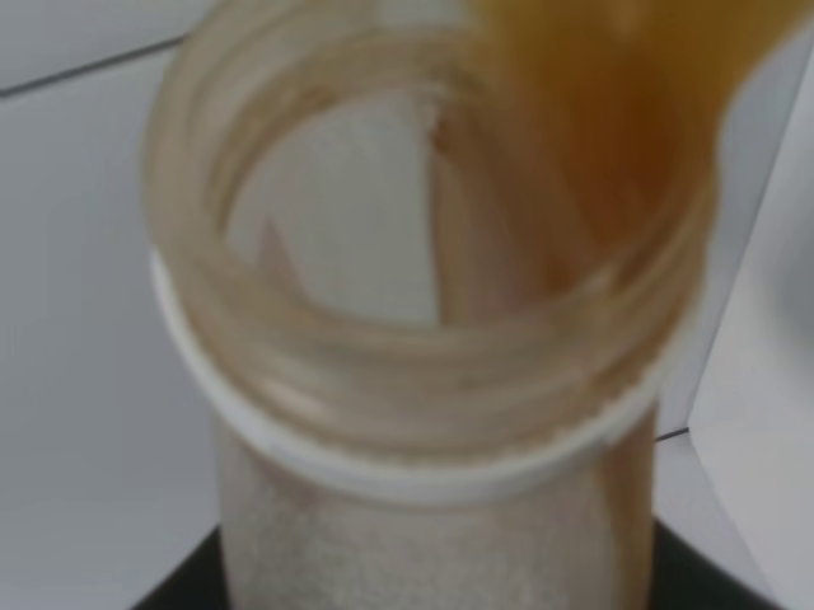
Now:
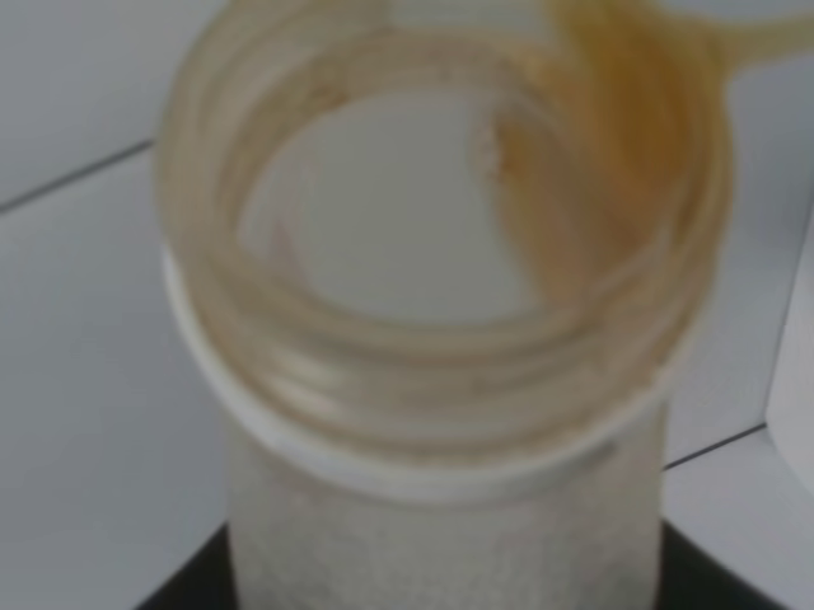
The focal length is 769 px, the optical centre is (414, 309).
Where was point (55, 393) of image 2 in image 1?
out of view
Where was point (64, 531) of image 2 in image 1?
out of view
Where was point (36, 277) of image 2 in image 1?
out of view
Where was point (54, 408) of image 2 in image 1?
out of view
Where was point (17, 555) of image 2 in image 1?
out of view
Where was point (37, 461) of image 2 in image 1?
out of view
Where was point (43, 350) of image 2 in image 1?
out of view
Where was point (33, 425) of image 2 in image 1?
out of view
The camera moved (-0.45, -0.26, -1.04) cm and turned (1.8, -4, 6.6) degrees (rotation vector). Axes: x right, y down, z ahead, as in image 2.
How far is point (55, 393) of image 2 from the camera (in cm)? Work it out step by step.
In image 1: out of view, so can't triangulate
Depth ≈ 26.2 cm
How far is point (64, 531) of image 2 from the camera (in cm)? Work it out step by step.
In image 1: out of view, so can't triangulate
Depth ≈ 28.8 cm
